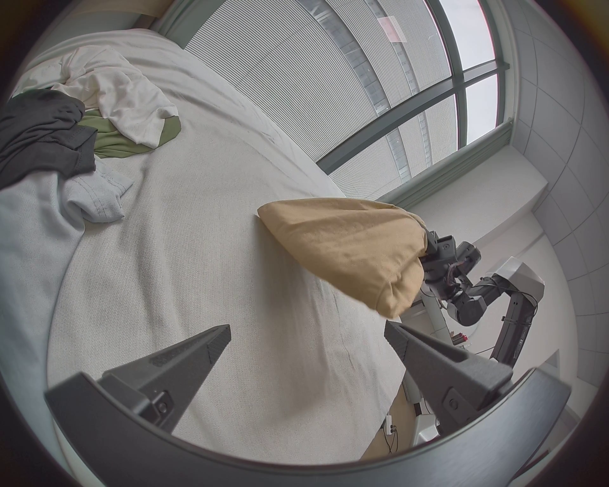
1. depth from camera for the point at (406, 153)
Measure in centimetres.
131.2
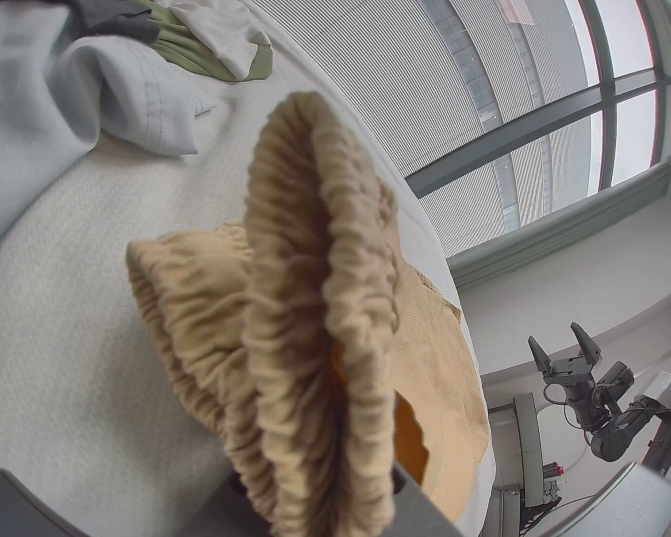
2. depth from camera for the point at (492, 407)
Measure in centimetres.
179.1
